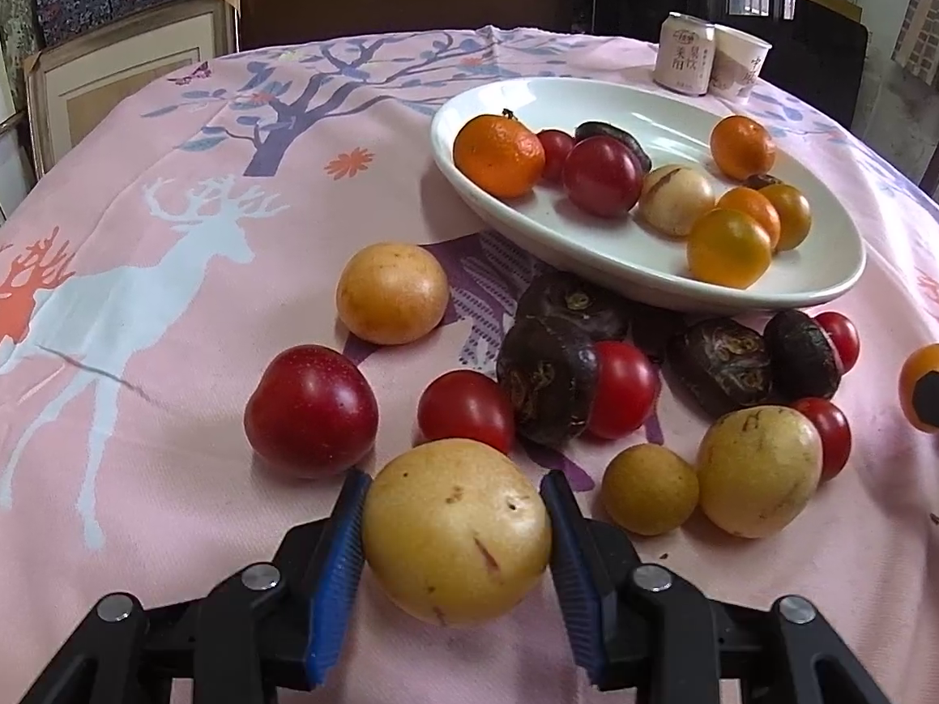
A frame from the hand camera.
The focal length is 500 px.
**Estimate the camera's range to the can. I need it in cm. No need to be exact. Reply in plain English.**
Maybe 43 centimetres.

**Please check if the dark red round fruit near (310, 410)'s width goes beyond 2 centimetres.**
yes

**Find the depth of the dark red round fruit near (310, 410). I need it in cm. No need to be exact. Reply in plain English.**
I'd say 13 centimetres.

